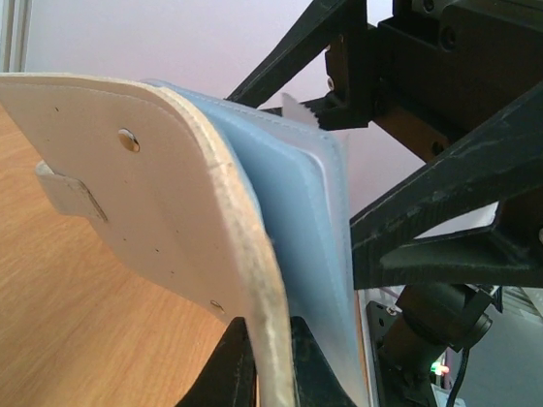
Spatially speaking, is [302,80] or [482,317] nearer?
[482,317]

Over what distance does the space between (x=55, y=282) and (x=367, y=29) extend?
0.375m

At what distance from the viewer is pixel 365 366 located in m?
0.450

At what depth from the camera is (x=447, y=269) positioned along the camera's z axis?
4.14 inches

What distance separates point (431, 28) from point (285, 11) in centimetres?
52.5

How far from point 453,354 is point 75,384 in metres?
0.463

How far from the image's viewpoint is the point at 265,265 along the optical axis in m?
0.068

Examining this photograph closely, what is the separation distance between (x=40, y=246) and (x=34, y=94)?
0.362 metres

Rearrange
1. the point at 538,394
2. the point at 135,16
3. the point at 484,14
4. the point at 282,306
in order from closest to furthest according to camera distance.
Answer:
the point at 282,306
the point at 484,14
the point at 538,394
the point at 135,16

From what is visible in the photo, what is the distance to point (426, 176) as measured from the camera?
8.8cm

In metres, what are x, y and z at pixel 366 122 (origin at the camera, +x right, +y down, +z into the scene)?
(0.046, -0.039, 0.185)

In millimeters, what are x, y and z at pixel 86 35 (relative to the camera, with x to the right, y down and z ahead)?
(-326, -297, 659)

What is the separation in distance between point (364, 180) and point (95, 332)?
0.520m

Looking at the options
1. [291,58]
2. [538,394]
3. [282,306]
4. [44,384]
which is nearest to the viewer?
[282,306]

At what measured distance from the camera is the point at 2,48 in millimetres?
666

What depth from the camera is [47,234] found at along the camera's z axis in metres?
0.433

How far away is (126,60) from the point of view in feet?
2.189

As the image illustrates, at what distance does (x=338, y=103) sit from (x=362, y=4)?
4.3 centimetres

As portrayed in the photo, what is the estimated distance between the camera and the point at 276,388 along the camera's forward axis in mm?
64

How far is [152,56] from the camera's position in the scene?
0.660 m

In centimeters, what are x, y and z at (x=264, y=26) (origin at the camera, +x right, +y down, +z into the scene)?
(-1.2, -29.0, 62.1)

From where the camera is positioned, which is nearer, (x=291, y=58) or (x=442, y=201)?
(x=442, y=201)

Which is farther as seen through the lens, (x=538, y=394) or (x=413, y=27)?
(x=538, y=394)
